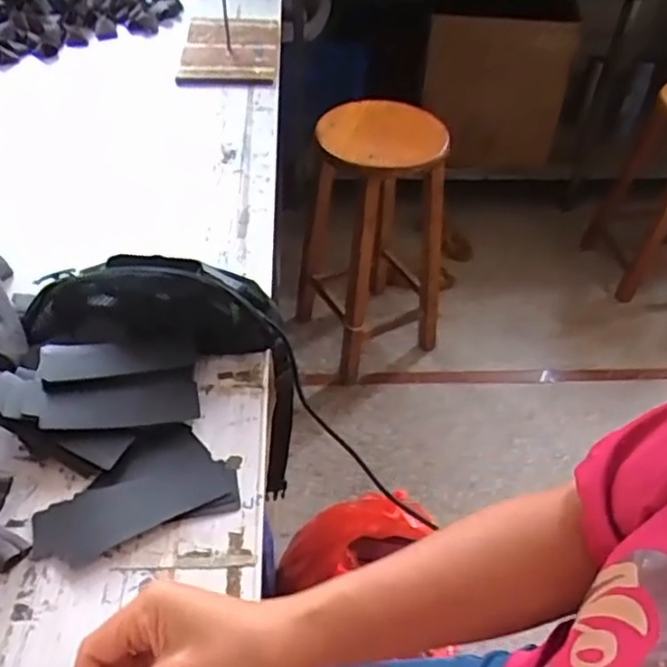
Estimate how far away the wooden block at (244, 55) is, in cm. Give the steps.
Edge pixels: (182, 51), (280, 51)
Actual size ≈ 18.7 cm
Size in the image = 280 - 182 = 98 px
Focal length ≈ 660 px
Depth = focal length * actual size / size in the image = 660 * 18.7 / 98 = 125.9 cm
